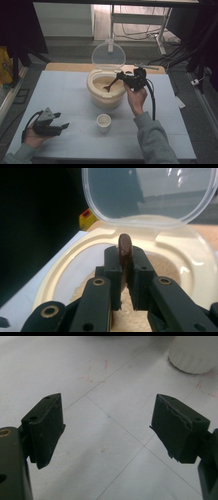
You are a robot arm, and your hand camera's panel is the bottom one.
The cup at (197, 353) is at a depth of 182 millimetres.
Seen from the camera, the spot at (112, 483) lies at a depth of 136 millimetres.
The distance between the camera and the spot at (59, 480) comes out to 133 millimetres.
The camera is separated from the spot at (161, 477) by 142 millimetres.
